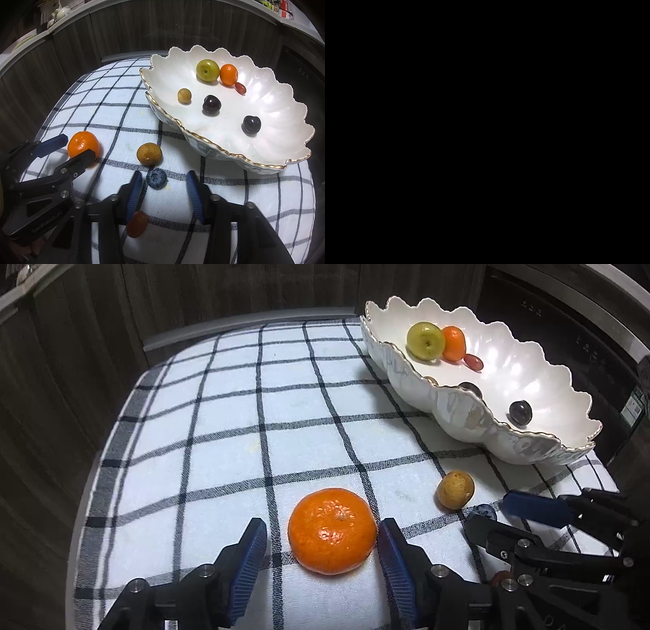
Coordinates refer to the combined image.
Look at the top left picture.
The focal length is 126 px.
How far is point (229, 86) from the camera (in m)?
0.22
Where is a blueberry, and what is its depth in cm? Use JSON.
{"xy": [155, 179], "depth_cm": 11.8}
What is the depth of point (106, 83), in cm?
24.8
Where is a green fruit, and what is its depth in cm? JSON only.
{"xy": [207, 70], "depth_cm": 19.6}
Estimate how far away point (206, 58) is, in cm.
22.5
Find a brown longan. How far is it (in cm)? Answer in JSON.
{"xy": [149, 154], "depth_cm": 12.7}
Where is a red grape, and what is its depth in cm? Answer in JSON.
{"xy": [137, 223], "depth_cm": 9.2}
